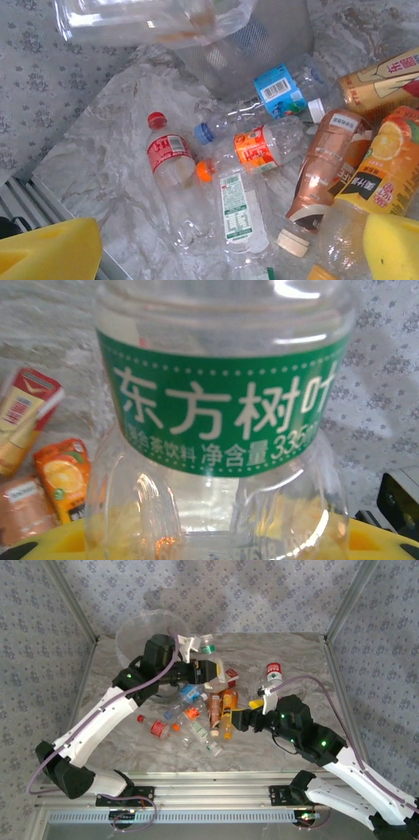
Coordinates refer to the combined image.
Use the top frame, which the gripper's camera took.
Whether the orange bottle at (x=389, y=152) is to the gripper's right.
Yep
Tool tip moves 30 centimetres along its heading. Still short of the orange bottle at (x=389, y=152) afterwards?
Nope
